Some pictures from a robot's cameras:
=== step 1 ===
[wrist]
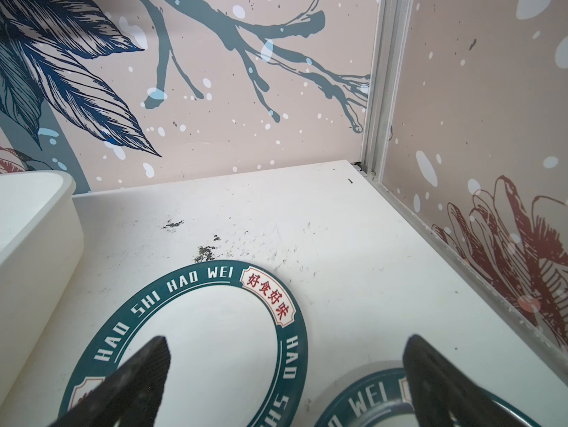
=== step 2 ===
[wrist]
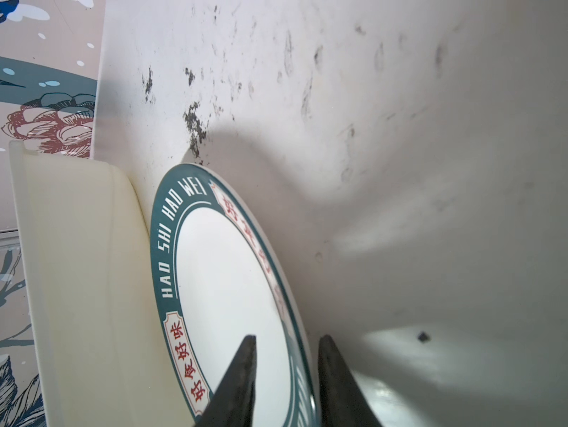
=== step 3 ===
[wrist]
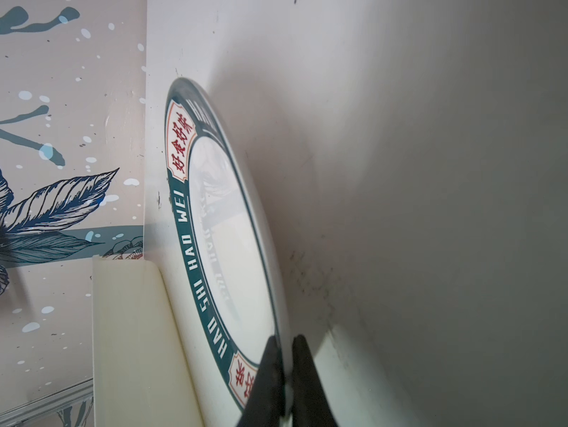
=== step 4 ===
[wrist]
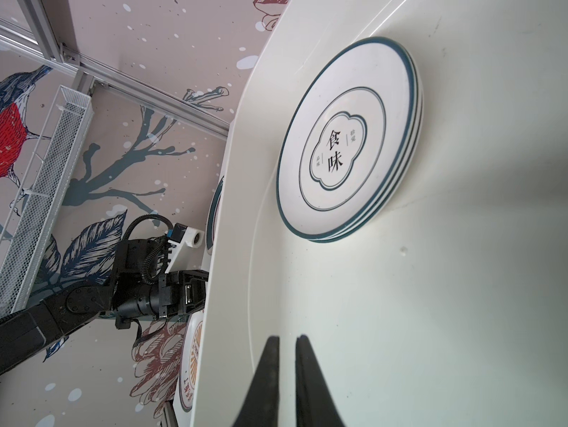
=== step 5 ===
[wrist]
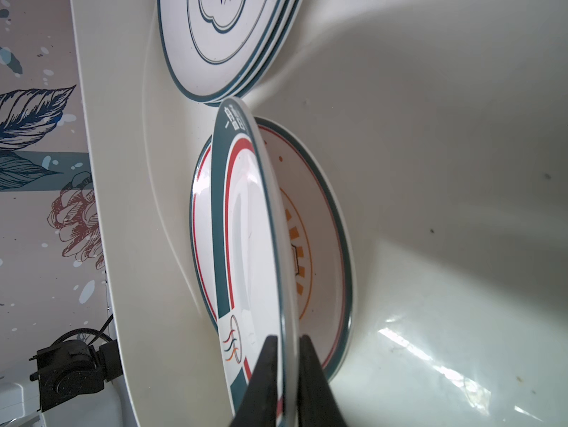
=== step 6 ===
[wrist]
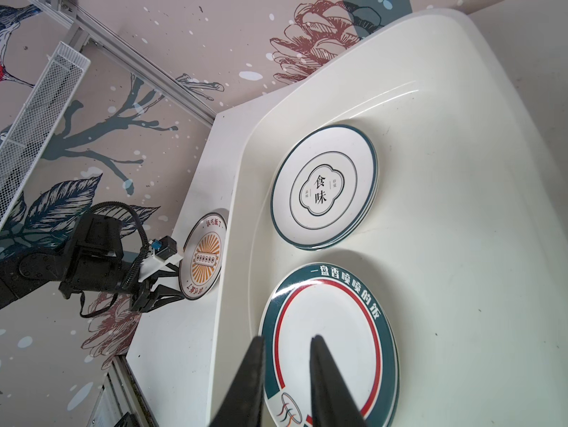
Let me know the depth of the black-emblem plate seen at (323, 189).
Maybe 35 cm.

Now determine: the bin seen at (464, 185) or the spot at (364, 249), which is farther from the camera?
The spot at (364, 249), by depth.

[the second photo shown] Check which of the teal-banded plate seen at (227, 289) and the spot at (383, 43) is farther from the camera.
The teal-banded plate seen at (227, 289) sits farther back.

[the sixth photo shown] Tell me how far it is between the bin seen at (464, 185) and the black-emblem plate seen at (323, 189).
The distance is about 17 cm.

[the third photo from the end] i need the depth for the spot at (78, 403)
Estimated at 55 cm.

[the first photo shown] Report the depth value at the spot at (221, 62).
It's 40 cm away.

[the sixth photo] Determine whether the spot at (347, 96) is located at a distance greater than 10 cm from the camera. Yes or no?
yes

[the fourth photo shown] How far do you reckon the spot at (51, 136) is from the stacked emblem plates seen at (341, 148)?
69 cm or so.

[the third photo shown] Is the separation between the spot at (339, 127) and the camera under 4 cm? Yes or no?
no

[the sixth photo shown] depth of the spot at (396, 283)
Somewhere near 26 cm.

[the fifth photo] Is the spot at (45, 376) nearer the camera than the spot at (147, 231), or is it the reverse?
I'd say the spot at (147, 231).

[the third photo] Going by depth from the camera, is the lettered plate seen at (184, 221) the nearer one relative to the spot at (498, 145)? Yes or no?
no

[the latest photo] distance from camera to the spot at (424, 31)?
It's 25 cm away.

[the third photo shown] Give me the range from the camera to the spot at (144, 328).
It's about 31 cm away.

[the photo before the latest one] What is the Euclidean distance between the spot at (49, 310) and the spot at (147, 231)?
I'd say 68 cm.

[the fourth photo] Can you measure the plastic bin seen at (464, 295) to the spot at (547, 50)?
13 cm

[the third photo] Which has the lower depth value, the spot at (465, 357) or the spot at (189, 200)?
It's the spot at (465, 357).

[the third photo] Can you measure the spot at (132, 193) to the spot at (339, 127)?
It comes to 56 cm.

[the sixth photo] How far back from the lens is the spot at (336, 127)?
Roughly 35 cm from the viewpoint.

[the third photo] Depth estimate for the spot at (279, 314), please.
7 cm.

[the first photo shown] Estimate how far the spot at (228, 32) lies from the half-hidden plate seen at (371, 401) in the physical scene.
Roughly 48 cm.

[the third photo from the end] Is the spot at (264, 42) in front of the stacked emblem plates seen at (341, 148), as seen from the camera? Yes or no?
no

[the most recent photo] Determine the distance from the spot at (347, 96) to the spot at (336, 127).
Estimated: 4 cm.

